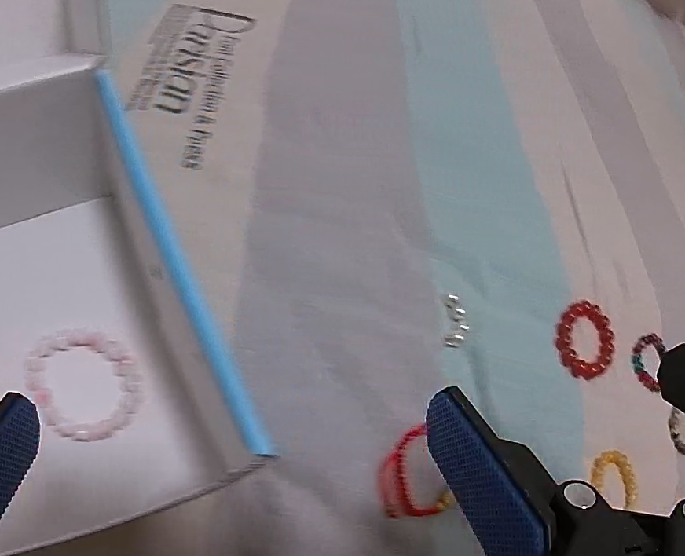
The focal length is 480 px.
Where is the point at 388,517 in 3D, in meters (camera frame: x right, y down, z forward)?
(0.035, 0.148, 0.277)

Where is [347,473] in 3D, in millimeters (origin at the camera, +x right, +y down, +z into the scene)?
(7, 120, 282)

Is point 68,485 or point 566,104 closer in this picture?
point 68,485

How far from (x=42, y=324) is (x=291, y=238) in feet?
0.607

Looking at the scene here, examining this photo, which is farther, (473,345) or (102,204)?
(473,345)

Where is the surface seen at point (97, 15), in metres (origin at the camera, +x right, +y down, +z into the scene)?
(-0.130, -0.150, 0.217)

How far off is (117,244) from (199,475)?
0.165 metres

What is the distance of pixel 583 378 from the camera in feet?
1.229

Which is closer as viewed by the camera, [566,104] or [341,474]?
[341,474]

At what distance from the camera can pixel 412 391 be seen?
1.054 feet

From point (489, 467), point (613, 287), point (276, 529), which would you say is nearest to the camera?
point (489, 467)

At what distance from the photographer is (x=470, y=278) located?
15.16 inches

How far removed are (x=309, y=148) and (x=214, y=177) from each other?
91mm

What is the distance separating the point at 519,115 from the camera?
1.787 feet

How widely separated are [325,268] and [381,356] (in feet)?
0.244

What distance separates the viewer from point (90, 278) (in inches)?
11.29

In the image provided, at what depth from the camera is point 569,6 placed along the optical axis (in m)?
0.797

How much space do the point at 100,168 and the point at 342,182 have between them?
193mm

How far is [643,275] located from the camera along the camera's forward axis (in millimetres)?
469

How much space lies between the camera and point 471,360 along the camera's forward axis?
349mm

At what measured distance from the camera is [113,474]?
0.236 metres

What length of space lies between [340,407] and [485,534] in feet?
0.722

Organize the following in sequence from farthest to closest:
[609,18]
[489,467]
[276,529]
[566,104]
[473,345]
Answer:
1. [609,18]
2. [566,104]
3. [473,345]
4. [276,529]
5. [489,467]
